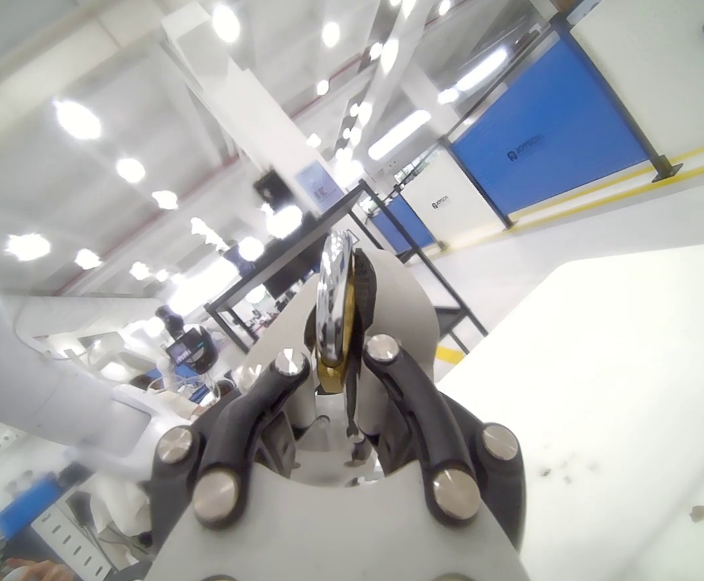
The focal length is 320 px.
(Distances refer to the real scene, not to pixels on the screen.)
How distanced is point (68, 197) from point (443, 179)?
15.770 ft

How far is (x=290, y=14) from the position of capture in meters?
3.62

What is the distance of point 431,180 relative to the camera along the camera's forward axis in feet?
12.52

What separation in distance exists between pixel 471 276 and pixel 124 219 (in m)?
5.31

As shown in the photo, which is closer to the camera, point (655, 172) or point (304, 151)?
point (655, 172)

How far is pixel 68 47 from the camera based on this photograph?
2467mm

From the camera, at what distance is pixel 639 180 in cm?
200.0

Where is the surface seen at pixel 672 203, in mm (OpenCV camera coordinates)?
(1693, -457, 1567)

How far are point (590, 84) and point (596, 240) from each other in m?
0.94

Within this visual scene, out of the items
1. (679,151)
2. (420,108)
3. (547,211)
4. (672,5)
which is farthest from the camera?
(420,108)

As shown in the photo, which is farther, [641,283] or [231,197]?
[231,197]

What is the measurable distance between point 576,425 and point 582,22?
2292 millimetres

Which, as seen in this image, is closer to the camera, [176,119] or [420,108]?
[176,119]

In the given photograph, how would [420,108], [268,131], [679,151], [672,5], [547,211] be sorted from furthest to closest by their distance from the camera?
[420,108], [268,131], [547,211], [679,151], [672,5]

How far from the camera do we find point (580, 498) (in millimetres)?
284

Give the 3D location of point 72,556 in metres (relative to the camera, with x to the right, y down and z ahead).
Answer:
(-1.995, 1.909, 2.092)

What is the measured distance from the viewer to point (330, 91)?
5.28 m

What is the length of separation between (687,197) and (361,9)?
4566 mm

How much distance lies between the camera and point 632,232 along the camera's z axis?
1676mm

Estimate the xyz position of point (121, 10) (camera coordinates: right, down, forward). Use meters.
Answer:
(-2.058, -2.487, 2.531)

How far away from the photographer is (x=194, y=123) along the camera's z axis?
4318 mm

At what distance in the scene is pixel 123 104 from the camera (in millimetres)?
3418

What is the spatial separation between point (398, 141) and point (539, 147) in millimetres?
3663
